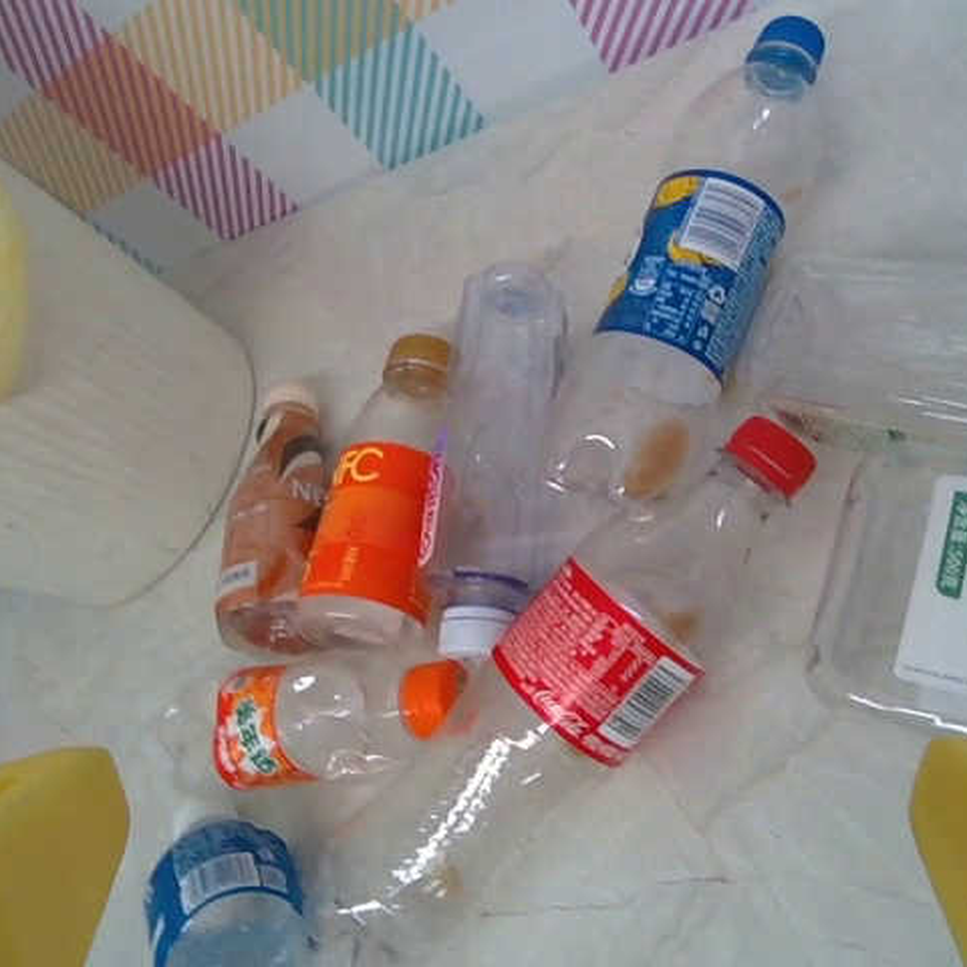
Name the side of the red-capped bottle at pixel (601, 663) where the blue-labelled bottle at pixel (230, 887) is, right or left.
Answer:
Left
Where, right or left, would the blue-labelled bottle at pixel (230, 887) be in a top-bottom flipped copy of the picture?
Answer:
Left
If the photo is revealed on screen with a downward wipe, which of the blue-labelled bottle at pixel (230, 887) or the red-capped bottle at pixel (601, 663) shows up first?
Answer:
The red-capped bottle
